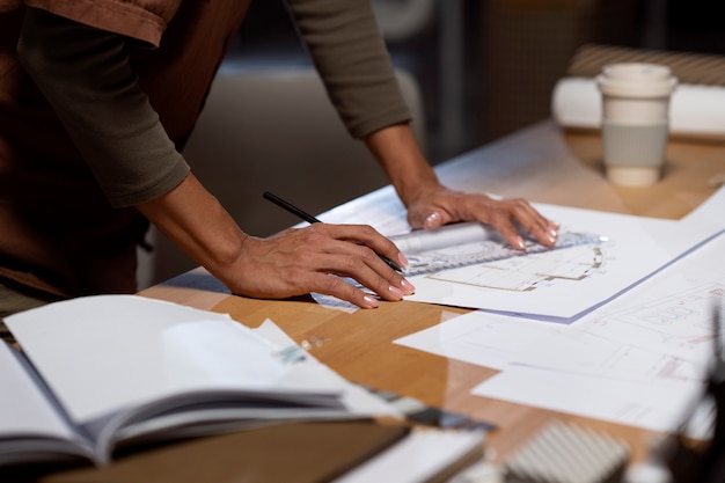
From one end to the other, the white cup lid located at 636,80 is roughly 0.09m.
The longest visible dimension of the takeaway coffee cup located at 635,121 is 0.14m.
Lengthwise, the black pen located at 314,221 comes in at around 0.15m.
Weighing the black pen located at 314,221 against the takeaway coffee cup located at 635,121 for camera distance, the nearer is the black pen.
